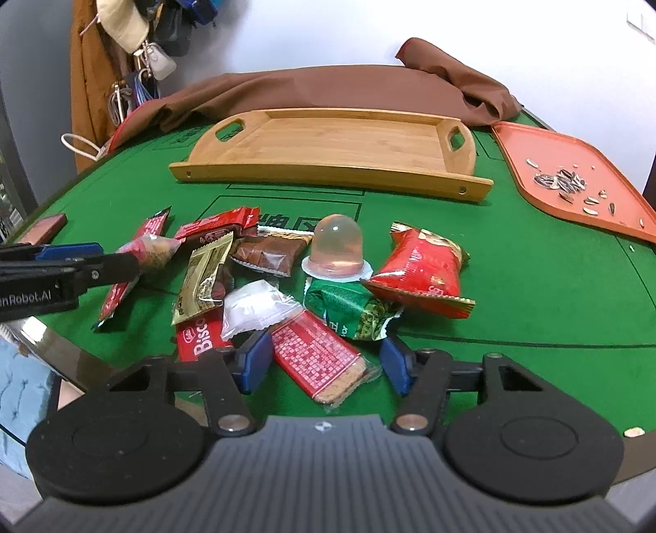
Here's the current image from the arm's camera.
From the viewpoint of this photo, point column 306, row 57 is 36.2 inches away.
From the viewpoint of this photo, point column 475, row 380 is 3.3 inches away.
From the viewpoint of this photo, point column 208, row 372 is 3.1 inches away.
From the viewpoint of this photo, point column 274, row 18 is 32.7 inches away.
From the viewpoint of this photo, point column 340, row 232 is 7.6 inches away.
